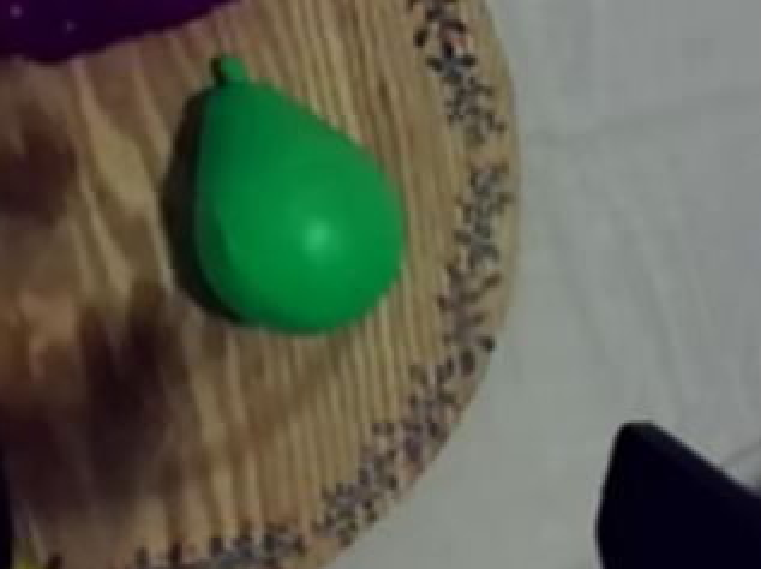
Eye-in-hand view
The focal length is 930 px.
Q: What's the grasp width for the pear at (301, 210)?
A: 74 mm.
